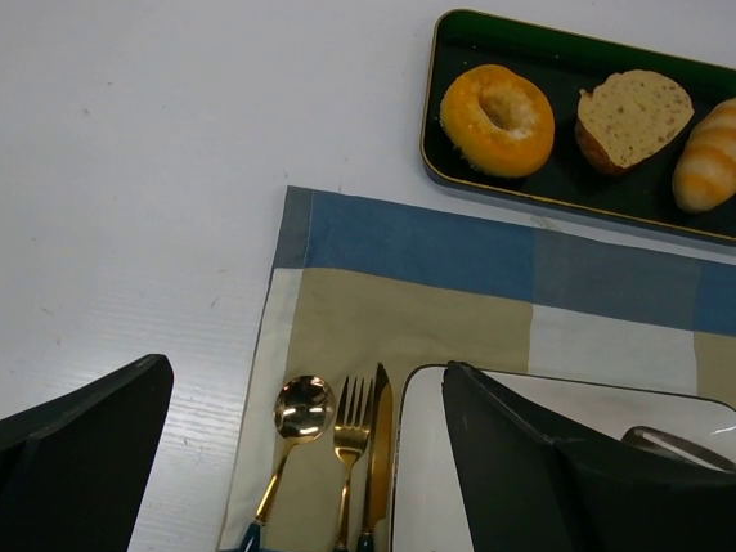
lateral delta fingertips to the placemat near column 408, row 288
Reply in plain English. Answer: Seen from the wrist camera, the placemat is offset from the fingertips by 2.6 inches to the right.
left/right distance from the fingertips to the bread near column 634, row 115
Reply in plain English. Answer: The left/right displacement of the bread near column 634, row 115 relative to the tool tip is 10.6 inches to the right.
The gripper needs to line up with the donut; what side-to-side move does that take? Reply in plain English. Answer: For the fingers to line up with the donut, the hand should shift 5.7 inches to the right.
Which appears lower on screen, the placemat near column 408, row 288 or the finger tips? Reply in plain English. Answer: The finger tips are lower in the shot.
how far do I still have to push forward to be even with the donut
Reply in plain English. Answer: Only counting the approach direction, the donut is forward of the fingertip plane by 12.1 inches.
